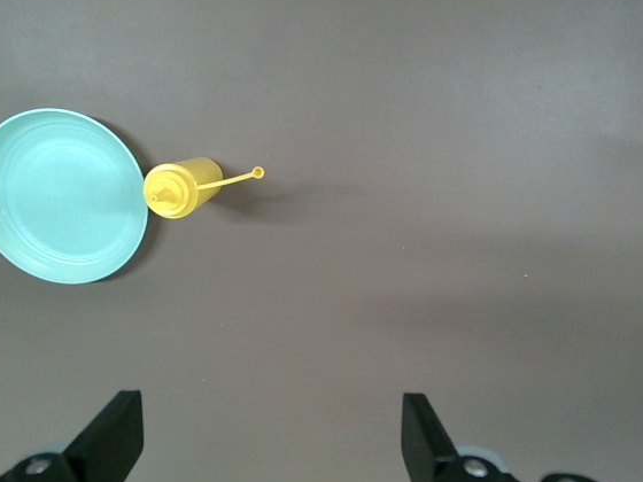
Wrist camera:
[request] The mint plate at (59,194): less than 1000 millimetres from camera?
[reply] yes
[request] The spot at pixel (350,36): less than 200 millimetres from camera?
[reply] no
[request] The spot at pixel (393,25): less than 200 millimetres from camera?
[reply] no
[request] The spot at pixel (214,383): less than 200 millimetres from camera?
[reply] no
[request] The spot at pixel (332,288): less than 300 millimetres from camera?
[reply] no
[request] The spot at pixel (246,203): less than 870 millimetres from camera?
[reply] yes
